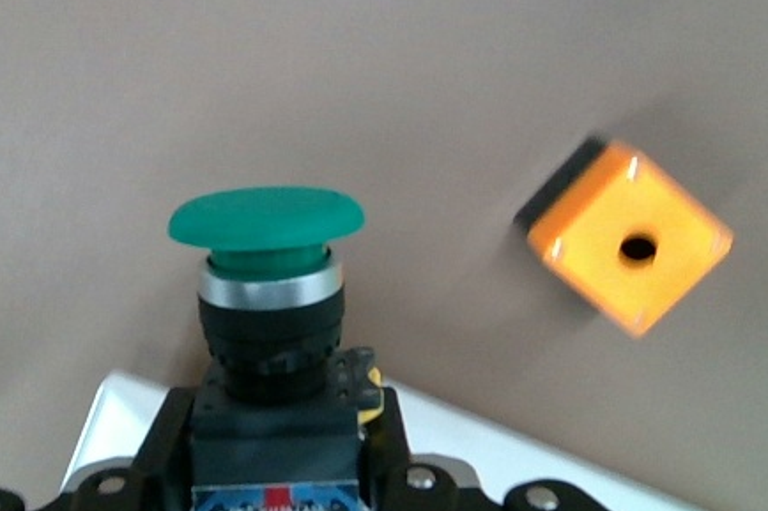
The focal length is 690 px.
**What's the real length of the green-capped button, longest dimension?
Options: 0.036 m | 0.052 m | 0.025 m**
0.036 m

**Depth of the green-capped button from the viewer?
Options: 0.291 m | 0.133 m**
0.133 m

